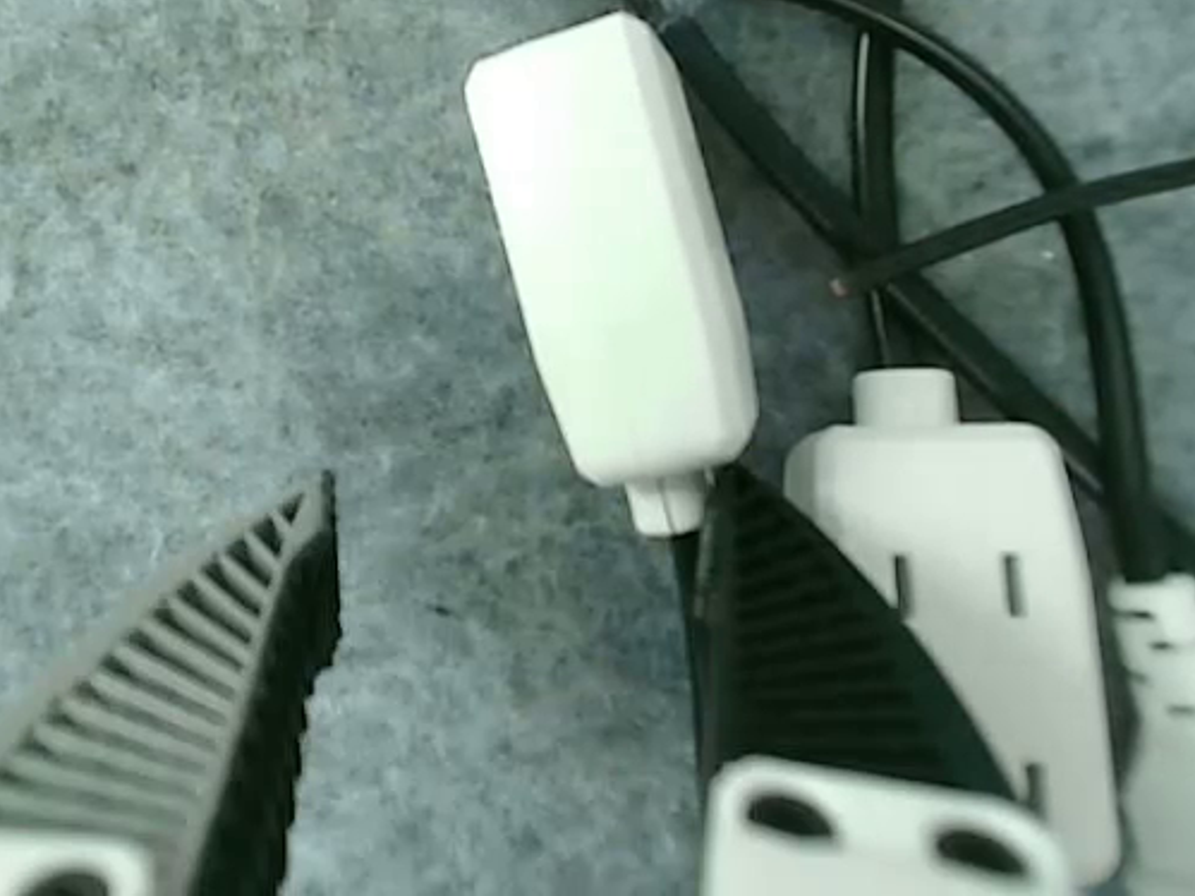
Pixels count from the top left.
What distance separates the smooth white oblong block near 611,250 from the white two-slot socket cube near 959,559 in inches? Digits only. 2.1
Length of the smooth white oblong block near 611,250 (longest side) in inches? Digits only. 2.3
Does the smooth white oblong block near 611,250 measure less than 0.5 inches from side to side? No
